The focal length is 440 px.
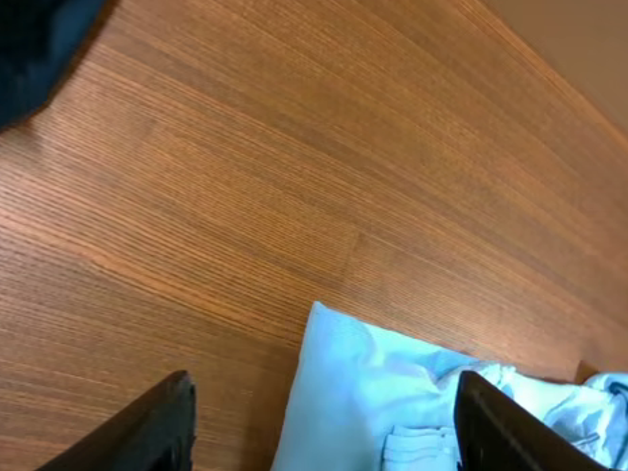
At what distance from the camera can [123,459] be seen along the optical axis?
2.54 inches

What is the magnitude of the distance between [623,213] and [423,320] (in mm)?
329

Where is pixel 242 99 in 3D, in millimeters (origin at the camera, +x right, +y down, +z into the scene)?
(-50, -96, 310)

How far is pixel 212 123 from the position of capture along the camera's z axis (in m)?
0.298

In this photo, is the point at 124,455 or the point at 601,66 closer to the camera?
the point at 124,455

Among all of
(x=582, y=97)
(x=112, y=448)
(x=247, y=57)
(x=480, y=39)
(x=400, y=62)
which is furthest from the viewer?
(x=582, y=97)

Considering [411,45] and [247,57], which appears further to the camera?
[411,45]

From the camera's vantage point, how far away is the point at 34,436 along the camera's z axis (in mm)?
236

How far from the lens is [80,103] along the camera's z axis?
0.867 feet

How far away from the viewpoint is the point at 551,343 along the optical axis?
0.424m

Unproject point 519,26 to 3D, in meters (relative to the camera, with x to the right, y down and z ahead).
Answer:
(0.214, -0.218, 0.446)

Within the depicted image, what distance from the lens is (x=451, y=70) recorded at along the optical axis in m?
0.404

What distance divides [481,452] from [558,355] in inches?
16.34

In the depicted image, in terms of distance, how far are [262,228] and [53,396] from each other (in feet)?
0.508

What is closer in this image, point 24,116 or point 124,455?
point 124,455

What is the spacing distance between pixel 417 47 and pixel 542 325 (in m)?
0.290

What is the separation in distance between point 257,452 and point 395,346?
127 mm

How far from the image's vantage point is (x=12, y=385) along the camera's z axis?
235 mm

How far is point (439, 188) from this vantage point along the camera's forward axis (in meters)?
0.381

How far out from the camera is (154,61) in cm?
28.6

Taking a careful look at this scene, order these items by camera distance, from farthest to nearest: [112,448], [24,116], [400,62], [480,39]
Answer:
1. [480,39]
2. [400,62]
3. [24,116]
4. [112,448]

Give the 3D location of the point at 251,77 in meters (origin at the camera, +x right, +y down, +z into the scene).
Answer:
(-0.044, -0.113, 0.315)

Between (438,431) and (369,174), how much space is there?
19.5 centimetres
